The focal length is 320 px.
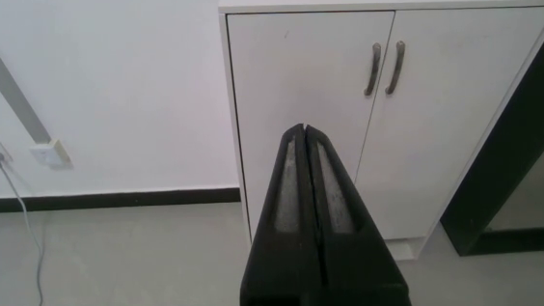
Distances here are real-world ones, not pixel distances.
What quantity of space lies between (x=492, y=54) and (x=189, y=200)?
904 mm

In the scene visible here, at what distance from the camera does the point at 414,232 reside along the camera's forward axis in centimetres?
83.1

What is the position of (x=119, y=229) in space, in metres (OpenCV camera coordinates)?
(-0.484, 0.241, 1.019)

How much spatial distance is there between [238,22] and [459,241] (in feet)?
2.927

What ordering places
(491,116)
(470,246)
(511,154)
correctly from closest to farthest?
(491,116)
(511,154)
(470,246)

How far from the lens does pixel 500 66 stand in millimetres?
504

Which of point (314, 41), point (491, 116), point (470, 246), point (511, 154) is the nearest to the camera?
point (314, 41)

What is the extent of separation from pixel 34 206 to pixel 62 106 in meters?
0.448

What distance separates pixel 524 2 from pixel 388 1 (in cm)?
19.8

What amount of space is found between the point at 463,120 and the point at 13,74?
976mm

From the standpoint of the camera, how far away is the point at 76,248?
3.212 ft

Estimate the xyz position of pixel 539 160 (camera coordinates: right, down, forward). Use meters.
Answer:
(0.574, 0.017, 0.669)

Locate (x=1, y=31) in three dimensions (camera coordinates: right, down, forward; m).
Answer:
(-0.572, -0.257, 0.683)

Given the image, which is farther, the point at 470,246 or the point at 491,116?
the point at 470,246

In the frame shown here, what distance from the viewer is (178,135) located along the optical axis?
0.894 metres

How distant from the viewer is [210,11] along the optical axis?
26.42 inches

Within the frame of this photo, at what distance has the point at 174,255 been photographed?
0.960m

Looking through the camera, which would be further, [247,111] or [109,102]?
[109,102]

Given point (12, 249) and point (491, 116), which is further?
point (12, 249)

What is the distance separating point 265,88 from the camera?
1.622 feet

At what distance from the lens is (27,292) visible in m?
0.895

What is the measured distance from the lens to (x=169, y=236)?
3.287 feet

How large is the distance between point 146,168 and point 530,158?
98.3cm
